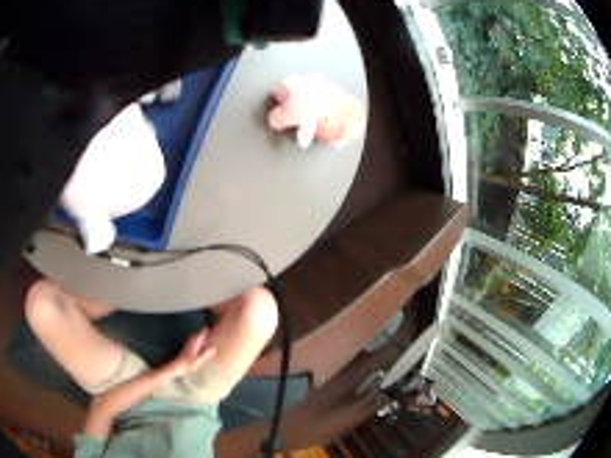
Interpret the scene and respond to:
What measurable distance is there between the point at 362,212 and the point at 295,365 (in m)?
0.916

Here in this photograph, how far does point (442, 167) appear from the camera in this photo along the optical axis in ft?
3.703

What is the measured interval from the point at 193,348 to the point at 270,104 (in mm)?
649

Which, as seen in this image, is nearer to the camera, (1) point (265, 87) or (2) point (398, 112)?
(1) point (265, 87)

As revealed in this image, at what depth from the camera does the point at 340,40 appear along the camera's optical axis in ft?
1.248

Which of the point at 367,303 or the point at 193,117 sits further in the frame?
the point at 367,303

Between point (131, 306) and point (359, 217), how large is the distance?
3.957 ft

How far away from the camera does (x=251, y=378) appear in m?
0.724

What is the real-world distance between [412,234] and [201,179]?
1016 millimetres

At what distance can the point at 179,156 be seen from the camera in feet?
1.020

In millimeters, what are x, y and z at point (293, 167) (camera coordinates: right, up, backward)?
(-25, 134, -447)

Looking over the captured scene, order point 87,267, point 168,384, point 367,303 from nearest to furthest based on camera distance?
point 87,267, point 168,384, point 367,303

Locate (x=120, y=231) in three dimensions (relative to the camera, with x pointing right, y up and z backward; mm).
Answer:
(-268, -8, -234)

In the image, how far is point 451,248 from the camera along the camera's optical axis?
3.773 feet

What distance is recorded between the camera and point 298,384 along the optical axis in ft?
2.967

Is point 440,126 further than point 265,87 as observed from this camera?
Yes

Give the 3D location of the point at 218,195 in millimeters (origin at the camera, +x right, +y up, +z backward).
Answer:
(-172, 66, -387)

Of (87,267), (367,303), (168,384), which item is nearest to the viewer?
(87,267)

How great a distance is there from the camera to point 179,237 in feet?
1.226

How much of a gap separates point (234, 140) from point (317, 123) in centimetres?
16.2

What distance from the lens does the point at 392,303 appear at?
3.465ft

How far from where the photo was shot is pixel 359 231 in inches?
47.08

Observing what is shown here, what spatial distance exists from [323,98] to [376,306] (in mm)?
920
